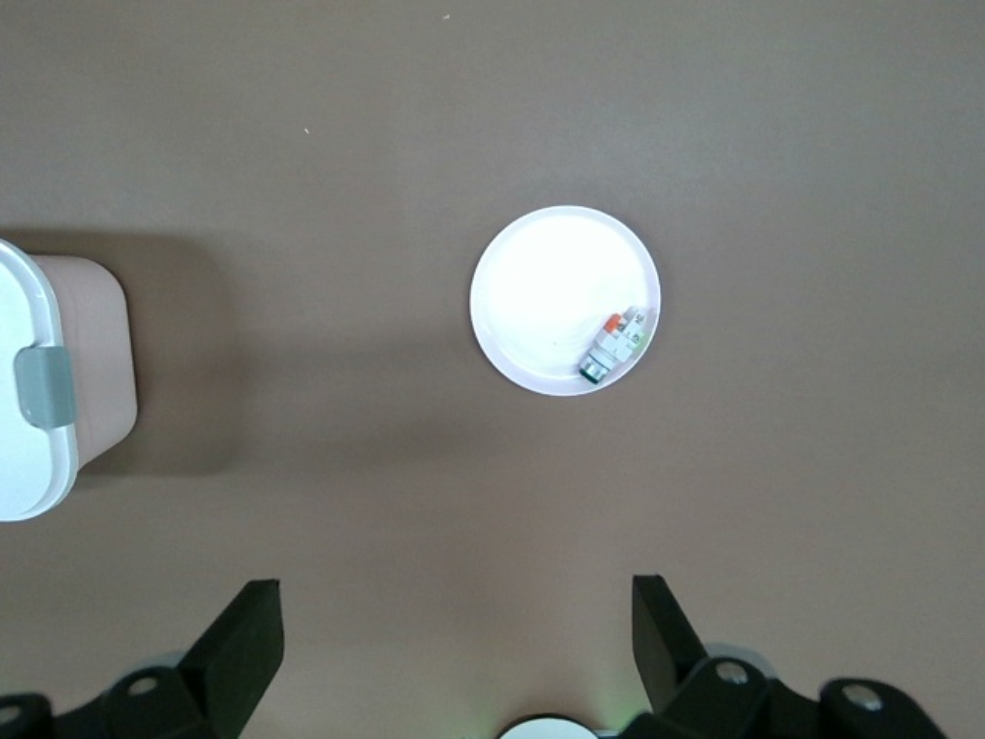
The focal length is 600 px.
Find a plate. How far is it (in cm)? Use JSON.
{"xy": [565, 268], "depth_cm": 58.3}
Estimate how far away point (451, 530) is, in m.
0.650
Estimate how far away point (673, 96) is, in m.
0.552
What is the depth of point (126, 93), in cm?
56.4
